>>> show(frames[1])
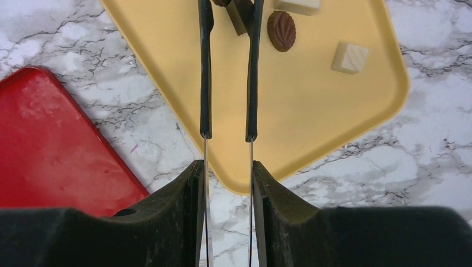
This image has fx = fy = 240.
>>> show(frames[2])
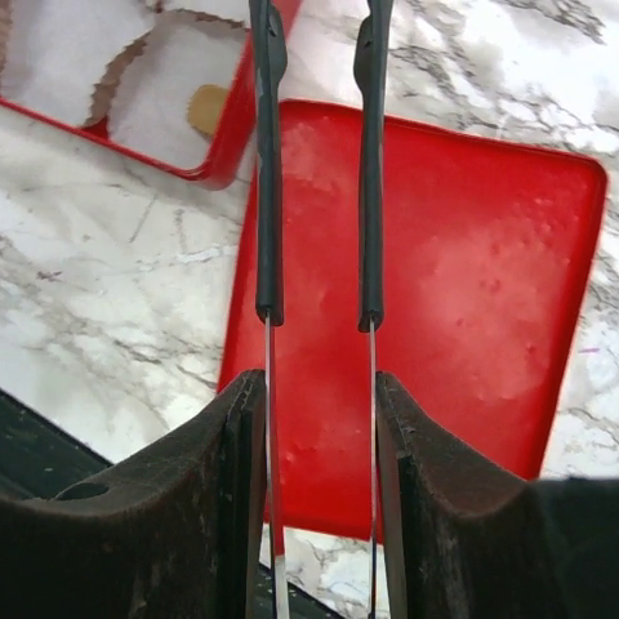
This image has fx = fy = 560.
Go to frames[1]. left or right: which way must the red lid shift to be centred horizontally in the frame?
Right

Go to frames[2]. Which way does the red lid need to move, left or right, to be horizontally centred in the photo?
Left

